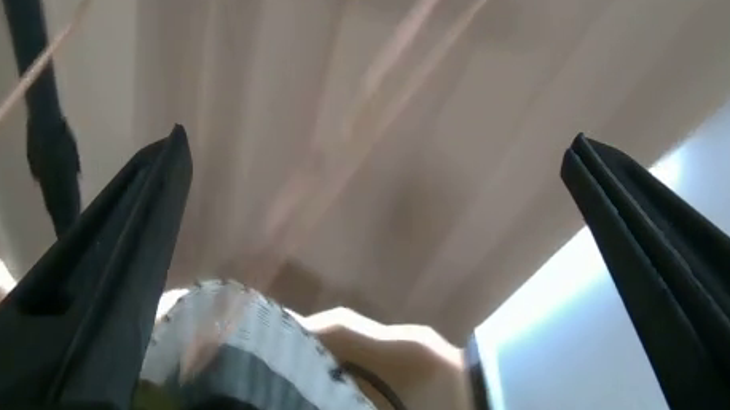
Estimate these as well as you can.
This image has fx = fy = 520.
Report the depth difference of the spot at (378,321) with respect to the spot at (678,125). I need it in cm. Answer in a sentence. Depth-wise, the spot at (378,321) exceeds the spot at (678,125) by 49.3 cm.
So how far away from us is the spot at (681,15) in this picture, in cm? Answer in a sentence. From the viewpoint of this photo, the spot at (681,15) is 66.0 cm away.
Is it the case that the spot at (622,385) lies farther from the camera than the spot at (643,59)? Write 1 for yes and 0 for no. 1
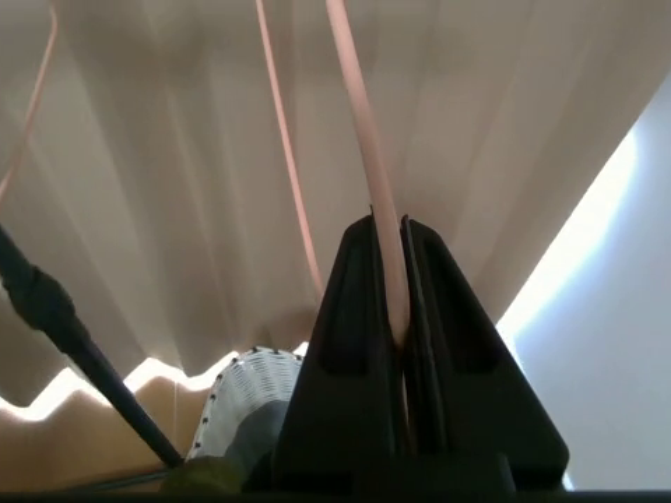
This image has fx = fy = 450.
Report the depth difference of the spot at (206,313) with respect to the spot at (587,182). I need it in cm. Answer in a sentence. Depth-wise, the spot at (206,313) exceeds the spot at (587,182) by 24.3 cm.
So how far away from us is the spot at (544,322) in this picture, in cm? Answer in a sentence. From the viewpoint of this photo, the spot at (544,322) is 93.9 cm away.
Is it the case that the spot at (593,90) lies farther from the camera than the spot at (127,249)? Write 1 for yes and 0 for no. 0
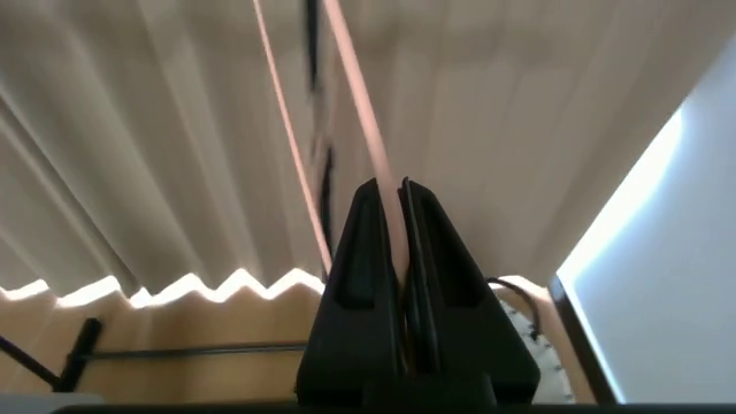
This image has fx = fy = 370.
Report the depth difference of the spot at (67,372) with respect to the spot at (720,231). I need it in cm. Answer in a sentence. Depth-wise, the spot at (67,372) exceeds the spot at (720,231) by 28.3 cm.
So how far away from us is the spot at (63,324) in this picture, in cm? Answer in a sentence. From the viewpoint of this photo, the spot at (63,324) is 106.7 cm away.
Is it the case that the spot at (22,92) lies farther from the camera than the spot at (199,227)? Write 1 for yes and 0 for no. 0
